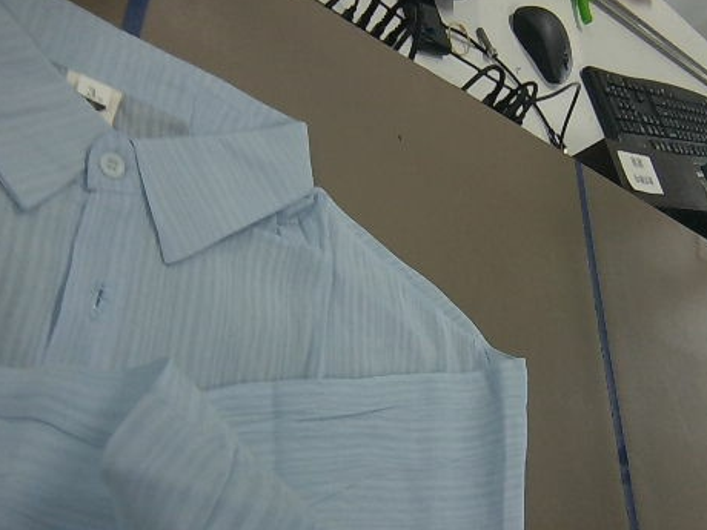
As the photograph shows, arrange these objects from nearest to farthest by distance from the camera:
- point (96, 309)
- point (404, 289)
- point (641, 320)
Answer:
point (96, 309), point (404, 289), point (641, 320)

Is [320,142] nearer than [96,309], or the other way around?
[96,309]

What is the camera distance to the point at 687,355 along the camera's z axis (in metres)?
0.636

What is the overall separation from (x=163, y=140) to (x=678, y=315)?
50.5cm

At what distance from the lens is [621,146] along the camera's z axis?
0.808 metres

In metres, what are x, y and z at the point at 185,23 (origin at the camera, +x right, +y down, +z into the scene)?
(-0.092, -0.132, 0.402)

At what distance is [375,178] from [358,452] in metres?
0.176

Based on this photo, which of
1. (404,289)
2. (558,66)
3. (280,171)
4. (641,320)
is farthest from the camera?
(558,66)

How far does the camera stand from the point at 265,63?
1.413 ft

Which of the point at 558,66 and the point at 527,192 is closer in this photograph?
the point at 527,192

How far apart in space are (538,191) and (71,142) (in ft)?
1.219

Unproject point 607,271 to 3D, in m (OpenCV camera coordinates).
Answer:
(0.217, 0.005, 0.600)

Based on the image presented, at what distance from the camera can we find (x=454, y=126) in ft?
1.750

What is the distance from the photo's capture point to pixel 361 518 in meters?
0.350

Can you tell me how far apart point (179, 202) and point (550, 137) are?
59.9 centimetres

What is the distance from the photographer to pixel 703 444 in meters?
0.594

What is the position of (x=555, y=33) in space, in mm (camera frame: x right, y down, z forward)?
(254, -291, 897)

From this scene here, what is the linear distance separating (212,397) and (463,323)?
0.619ft

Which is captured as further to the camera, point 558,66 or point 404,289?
point 558,66

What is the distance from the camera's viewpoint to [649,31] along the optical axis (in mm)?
1203

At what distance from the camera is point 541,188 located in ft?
1.910

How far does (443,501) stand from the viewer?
387 millimetres

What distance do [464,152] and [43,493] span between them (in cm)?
36.9
